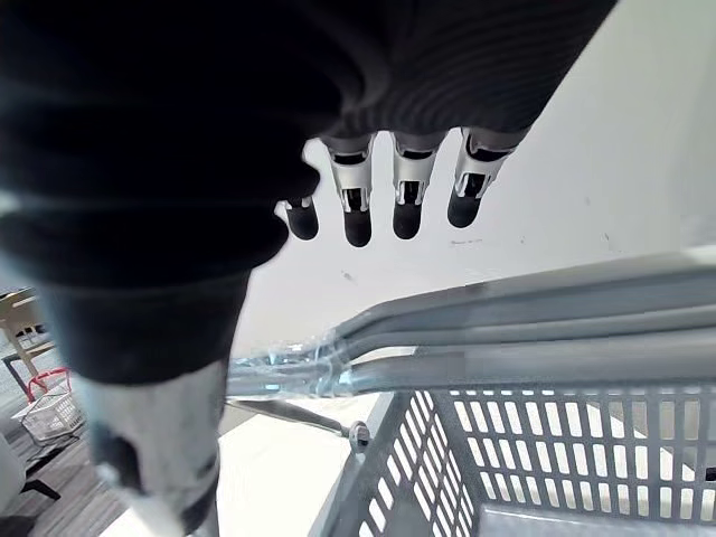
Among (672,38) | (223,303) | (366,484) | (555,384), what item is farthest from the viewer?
(672,38)

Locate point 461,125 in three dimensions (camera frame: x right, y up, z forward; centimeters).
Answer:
(2.8, 3.9, 8.5)

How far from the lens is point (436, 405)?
0.937 ft

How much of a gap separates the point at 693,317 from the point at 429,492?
0.220 metres

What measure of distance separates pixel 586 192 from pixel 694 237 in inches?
5.38

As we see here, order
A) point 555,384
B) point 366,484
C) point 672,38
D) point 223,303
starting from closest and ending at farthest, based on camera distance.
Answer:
point 223,303 < point 555,384 < point 366,484 < point 672,38

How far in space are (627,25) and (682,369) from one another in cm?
45.1

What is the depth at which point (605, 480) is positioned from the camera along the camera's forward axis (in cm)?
23.7

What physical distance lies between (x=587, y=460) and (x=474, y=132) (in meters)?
0.252

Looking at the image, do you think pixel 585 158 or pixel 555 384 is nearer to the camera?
pixel 555 384

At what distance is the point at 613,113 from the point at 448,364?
1.460 feet

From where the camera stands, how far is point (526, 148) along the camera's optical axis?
43.2cm

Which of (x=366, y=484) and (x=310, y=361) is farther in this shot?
(x=366, y=484)

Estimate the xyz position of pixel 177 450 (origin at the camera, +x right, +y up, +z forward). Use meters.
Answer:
(-0.035, -0.035, 0.069)

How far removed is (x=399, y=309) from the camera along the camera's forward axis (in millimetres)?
137

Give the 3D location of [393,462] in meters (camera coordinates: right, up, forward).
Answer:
(0.030, -0.122, 0.228)

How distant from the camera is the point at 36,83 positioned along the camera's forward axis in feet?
0.127

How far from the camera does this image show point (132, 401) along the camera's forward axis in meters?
0.061

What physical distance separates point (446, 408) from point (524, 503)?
9.5 centimetres

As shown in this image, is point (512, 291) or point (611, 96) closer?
point (512, 291)

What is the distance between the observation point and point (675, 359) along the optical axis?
0.096 metres

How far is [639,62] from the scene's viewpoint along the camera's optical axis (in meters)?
0.367

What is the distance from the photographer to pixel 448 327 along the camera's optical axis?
0.128m
